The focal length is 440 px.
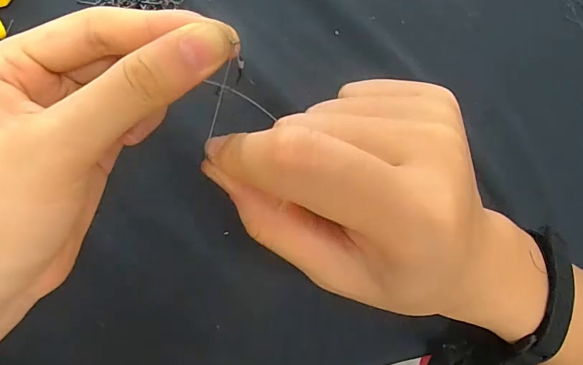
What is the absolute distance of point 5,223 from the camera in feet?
0.325

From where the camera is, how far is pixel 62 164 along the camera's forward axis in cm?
10.2

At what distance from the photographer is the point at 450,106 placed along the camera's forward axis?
0.446 ft

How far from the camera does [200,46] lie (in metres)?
0.117

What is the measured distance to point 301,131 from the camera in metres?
0.103

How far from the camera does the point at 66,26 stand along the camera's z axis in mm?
118

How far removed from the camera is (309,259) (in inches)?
5.53
